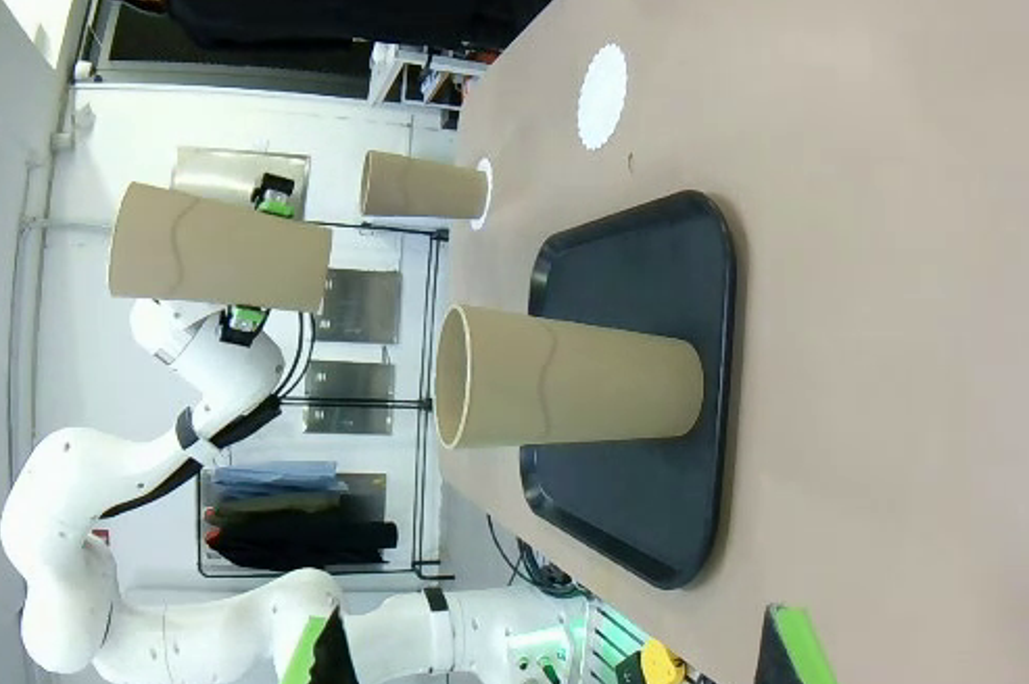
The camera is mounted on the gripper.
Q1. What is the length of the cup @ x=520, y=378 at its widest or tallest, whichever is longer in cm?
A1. 17.0

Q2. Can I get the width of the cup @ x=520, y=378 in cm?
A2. 7.1

